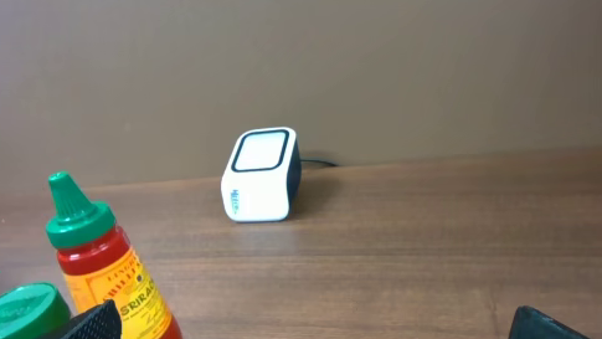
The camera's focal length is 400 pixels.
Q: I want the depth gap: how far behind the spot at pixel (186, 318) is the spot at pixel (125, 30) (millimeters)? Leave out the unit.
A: 233
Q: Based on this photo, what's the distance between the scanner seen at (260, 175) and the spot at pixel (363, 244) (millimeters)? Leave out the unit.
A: 157
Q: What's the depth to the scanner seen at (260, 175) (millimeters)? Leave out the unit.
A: 511
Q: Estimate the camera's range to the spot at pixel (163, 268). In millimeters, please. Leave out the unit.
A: 469
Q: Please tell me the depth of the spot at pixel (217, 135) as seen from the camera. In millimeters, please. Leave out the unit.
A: 664
